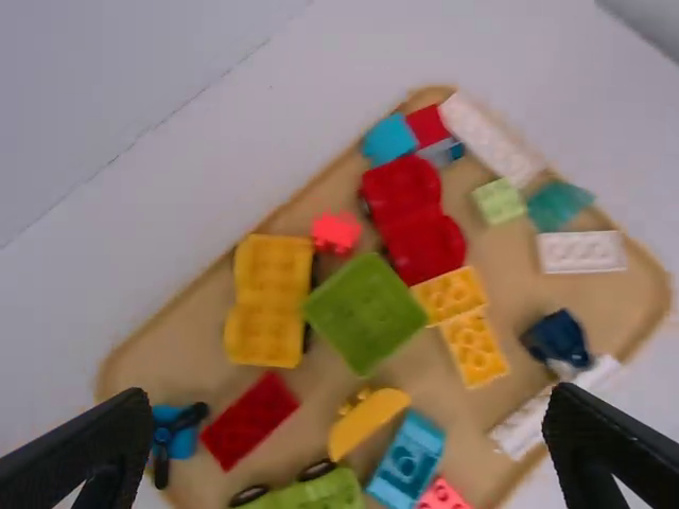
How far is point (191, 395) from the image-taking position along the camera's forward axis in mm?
310

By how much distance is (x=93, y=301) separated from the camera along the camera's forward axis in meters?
0.331

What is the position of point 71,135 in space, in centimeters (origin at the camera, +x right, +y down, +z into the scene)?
(-21.1, -9.4, 31.2)

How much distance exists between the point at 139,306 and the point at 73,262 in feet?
0.231

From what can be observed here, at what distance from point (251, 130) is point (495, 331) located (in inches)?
10.53

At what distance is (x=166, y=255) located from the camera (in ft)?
1.115

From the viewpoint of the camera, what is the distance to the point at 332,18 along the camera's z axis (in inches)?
15.78

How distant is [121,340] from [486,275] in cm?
29.3

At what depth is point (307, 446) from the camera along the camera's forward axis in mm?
300

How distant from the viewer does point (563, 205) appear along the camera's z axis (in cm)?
32.1

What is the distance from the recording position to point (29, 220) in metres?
0.341

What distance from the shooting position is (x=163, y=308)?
12.88 inches

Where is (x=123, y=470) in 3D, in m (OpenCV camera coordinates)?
(-0.046, 0.043, 0.083)

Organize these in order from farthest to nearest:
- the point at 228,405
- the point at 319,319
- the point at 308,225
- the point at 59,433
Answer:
the point at 308,225 > the point at 228,405 > the point at 319,319 > the point at 59,433

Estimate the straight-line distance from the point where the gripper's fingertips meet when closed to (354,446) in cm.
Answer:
20.1

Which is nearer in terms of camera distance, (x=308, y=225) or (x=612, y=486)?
(x=612, y=486)

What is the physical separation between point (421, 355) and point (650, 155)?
27.3 centimetres

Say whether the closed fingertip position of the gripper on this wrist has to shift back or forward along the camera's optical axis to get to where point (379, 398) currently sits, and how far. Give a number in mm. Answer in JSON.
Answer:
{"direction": "forward", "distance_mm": 186}

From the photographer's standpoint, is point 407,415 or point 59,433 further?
point 407,415

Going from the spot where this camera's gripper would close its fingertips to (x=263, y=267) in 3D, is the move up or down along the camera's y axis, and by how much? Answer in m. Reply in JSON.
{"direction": "up", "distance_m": 0.028}

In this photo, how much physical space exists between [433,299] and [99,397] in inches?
10.32

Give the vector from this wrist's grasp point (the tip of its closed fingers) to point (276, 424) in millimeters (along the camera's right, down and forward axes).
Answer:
(-50, 80, 189)

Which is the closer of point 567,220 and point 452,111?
point 567,220

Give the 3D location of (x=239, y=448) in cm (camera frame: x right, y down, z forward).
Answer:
(-7.4, 12.8, 27.9)

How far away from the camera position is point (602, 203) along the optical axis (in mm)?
350

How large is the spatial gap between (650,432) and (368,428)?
226mm

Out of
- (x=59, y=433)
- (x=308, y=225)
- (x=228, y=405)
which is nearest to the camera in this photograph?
(x=59, y=433)
